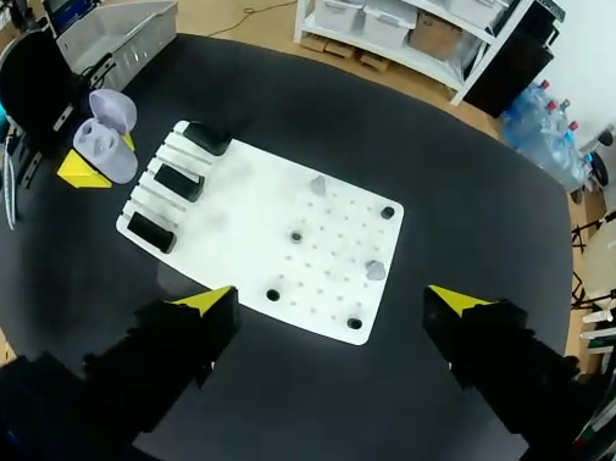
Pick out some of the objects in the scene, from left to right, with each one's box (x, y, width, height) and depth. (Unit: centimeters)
white pegboard: [117, 122, 287, 223]; 24.7 cm
yellow paper piece: [171, 287, 62, 29]; 7.9 cm
white metal shelf: [303, 15, 161, 75]; 141.9 cm
cardboard box: [324, 40, 32, 19]; 146.1 cm
cardboard box: [359, 52, 31, 21]; 145.9 cm
cardboard box: [409, 10, 53, 51]; 130.2 cm

